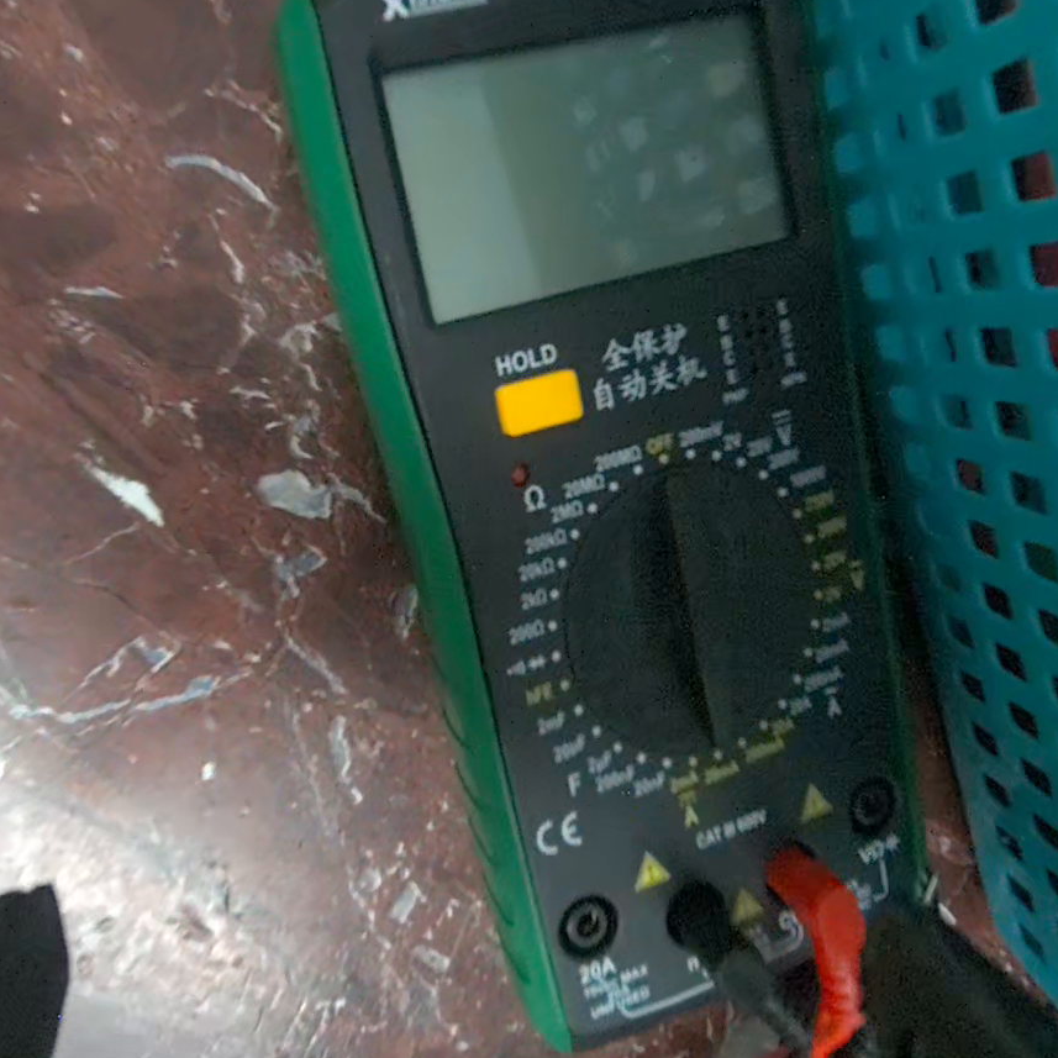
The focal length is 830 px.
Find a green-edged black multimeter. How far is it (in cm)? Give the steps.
Pixel: (558, 133)
Edges: (398, 507), (860, 436)
Size in pixels = sqrt((860 - 398)**2 + (507 - 436)**2) = 467 px
Actual size ~ 7.9 cm
Depth = focal length * actual size / size in pixels = 830 * 7.9 / 467 = 14.0 cm
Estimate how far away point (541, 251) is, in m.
0.128
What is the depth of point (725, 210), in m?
0.135
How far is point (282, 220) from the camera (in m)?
0.143
